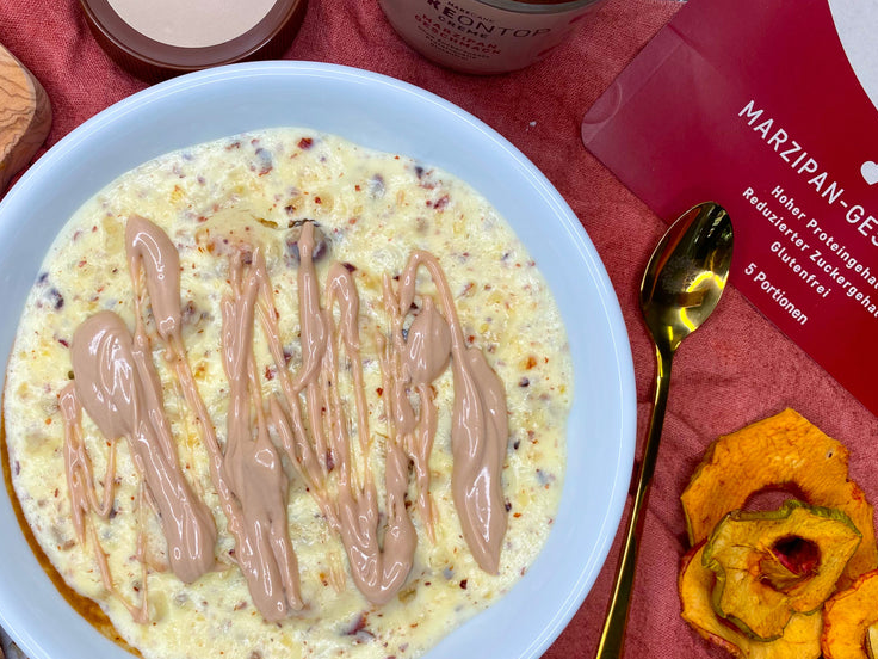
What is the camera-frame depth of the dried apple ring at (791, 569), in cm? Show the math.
Opposite edges: (701, 552), (855, 552)
Actual size parallel to the image plane ≈ 4.5 cm
Size in the image = 855 - 701 = 154 px
Focal length ≈ 880 px
Distance = focal length × actual size / size in the image = 880 × 4.5 / 154 = 25.7 cm
